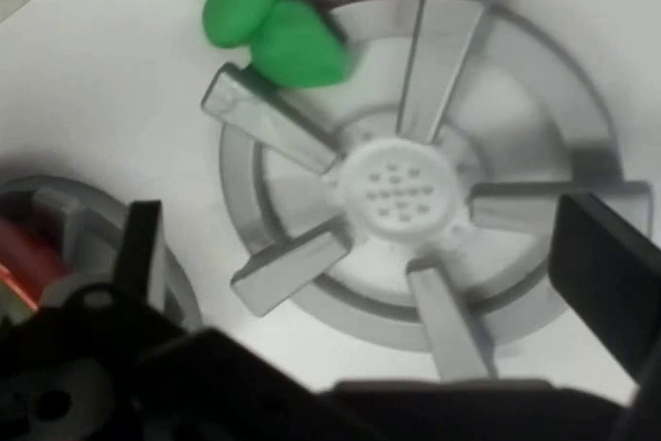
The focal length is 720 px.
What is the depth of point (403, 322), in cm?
26.1
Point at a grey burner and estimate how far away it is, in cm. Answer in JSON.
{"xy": [400, 189], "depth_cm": 24.1}
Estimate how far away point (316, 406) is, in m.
0.086
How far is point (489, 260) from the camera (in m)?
0.245
